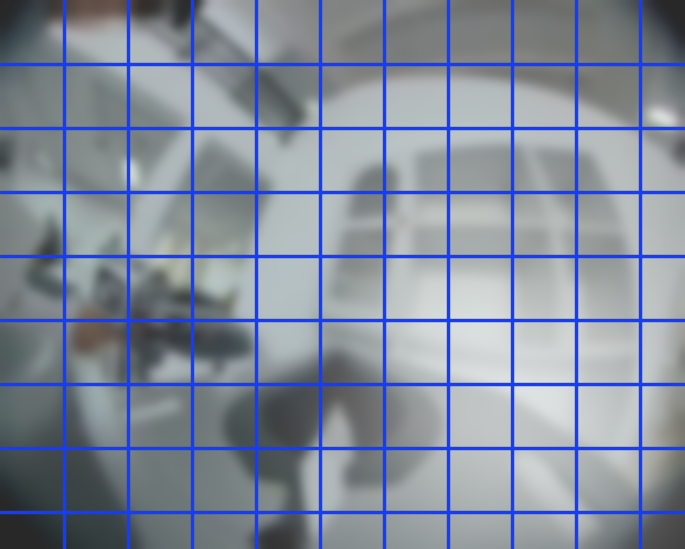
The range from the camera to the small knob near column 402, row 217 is 19 in.
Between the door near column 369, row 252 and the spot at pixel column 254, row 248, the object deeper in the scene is the spot at pixel column 254, row 248.
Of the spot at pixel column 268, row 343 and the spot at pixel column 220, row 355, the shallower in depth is the spot at pixel column 220, row 355.
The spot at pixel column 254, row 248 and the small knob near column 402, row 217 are 52 in apart.
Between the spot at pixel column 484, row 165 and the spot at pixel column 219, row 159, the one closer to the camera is the spot at pixel column 484, row 165.
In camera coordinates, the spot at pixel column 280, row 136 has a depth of 68 in.
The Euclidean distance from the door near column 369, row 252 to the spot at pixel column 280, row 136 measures 85 in.
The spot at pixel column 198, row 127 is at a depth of 35 in.
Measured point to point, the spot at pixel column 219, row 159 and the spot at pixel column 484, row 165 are 85 in apart.
